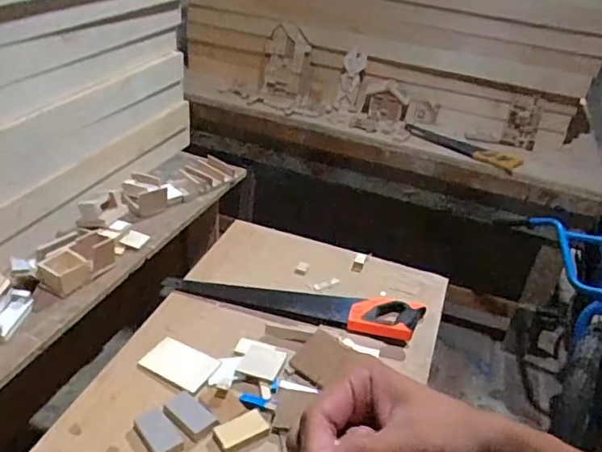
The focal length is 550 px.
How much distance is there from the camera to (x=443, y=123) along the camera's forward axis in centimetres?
209.9

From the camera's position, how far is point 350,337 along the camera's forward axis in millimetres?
1023

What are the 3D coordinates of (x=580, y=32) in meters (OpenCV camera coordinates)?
(0.978, -0.676, 1.930)

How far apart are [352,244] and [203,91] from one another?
98.0 cm

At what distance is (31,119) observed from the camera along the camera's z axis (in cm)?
109.6

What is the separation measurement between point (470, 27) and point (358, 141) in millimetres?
659

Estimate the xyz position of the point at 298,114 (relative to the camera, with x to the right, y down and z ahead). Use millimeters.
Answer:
(-8, -436, 2152)

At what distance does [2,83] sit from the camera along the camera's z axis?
3.321 feet

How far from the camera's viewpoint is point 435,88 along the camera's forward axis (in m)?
2.162

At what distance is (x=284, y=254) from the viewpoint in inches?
47.52

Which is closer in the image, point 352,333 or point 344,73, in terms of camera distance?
point 352,333

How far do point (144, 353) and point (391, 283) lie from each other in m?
0.533

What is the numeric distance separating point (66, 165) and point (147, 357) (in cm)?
51.6

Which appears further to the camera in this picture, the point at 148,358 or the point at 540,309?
the point at 540,309

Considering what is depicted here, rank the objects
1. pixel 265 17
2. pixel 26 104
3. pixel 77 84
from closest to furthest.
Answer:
pixel 26 104 → pixel 77 84 → pixel 265 17

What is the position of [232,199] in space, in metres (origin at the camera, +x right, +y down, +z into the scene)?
(-0.288, -0.109, 2.300)

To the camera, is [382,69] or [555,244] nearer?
[555,244]

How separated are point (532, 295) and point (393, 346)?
1220 millimetres

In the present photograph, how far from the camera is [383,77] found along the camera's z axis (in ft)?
7.249

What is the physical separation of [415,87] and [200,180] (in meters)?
1.119

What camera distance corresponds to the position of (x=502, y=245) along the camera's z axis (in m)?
1.914

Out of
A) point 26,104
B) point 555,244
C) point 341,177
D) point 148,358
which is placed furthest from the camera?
point 341,177

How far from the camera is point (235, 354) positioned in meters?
0.973
